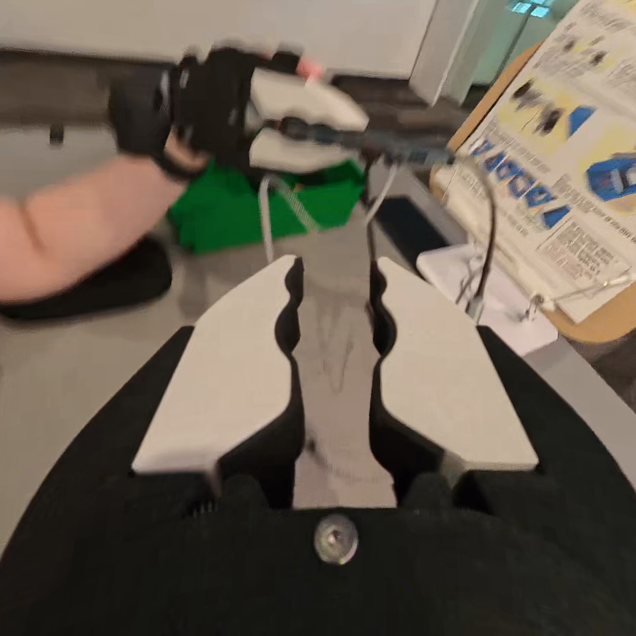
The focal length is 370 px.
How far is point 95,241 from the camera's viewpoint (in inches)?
16.30

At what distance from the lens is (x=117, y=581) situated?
0.170ft

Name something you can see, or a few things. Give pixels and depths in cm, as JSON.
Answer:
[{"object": "instruction board", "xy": [615, 125], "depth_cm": 36.1}, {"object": "green bin", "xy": [234, 207], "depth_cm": 49.5}, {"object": "hub", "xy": [382, 141], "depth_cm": 26.3}, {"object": "grey table", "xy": [67, 389], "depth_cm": 41.0}]

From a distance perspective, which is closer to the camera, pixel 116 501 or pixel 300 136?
pixel 116 501

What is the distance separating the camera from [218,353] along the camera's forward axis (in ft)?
0.294

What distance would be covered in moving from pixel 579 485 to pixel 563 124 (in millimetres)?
495

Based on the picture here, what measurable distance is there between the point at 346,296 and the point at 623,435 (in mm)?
425

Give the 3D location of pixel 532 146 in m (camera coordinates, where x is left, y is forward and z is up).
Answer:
(-0.271, 0.428, 0.220)

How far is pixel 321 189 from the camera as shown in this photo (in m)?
0.536

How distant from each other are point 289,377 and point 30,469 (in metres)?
0.397

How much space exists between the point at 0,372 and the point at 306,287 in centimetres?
35.3

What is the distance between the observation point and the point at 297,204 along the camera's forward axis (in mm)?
543

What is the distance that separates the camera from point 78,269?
1.420ft

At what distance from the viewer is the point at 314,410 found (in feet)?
1.457

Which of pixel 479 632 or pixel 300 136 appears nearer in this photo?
pixel 479 632

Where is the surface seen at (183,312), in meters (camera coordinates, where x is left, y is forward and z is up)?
(0.170, 0.488, 0.013)

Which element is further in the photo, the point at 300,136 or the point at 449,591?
the point at 300,136

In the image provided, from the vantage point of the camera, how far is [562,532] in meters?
0.056
